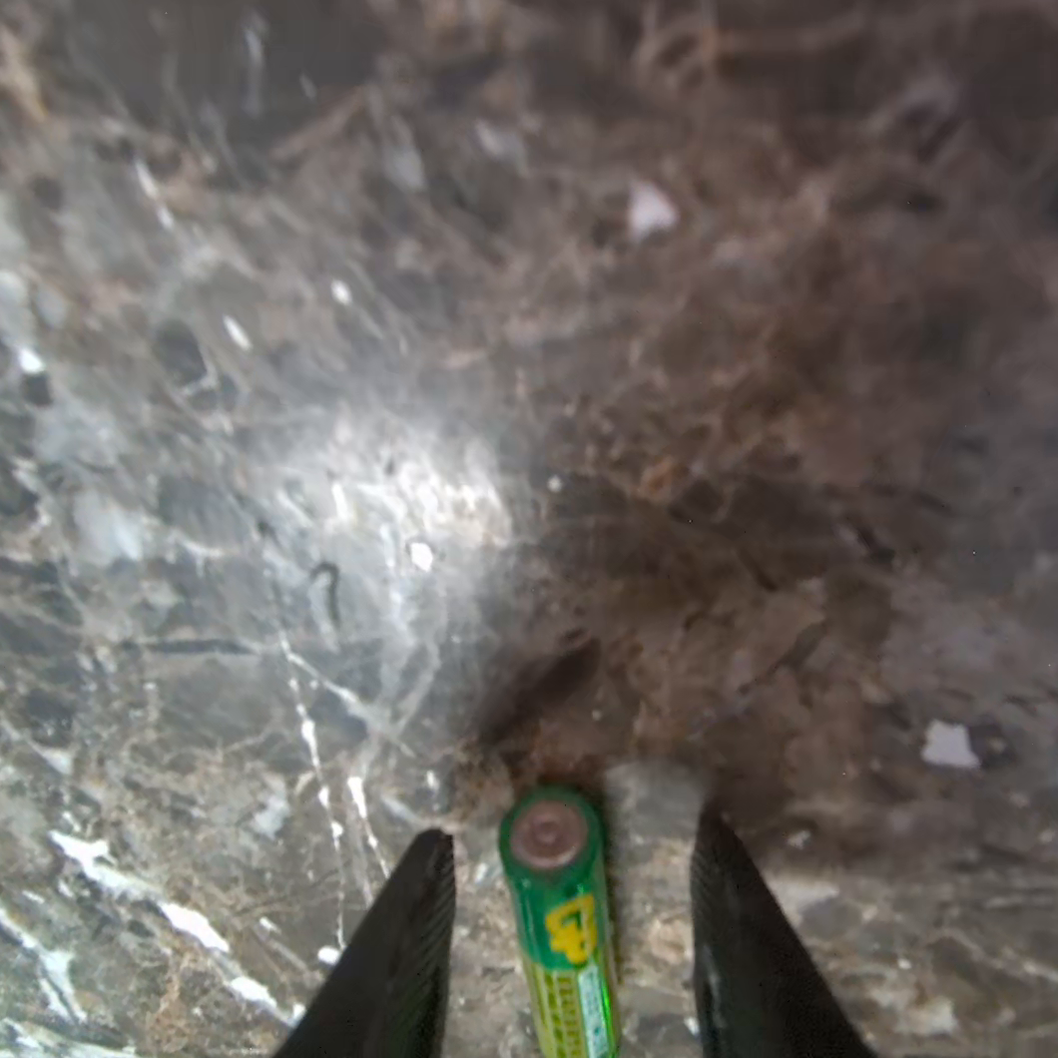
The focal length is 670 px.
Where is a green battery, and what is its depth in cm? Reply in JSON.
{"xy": [551, 826], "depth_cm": 9.1}
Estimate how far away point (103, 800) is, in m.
0.12
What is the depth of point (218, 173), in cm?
6.5
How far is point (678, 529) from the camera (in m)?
0.07
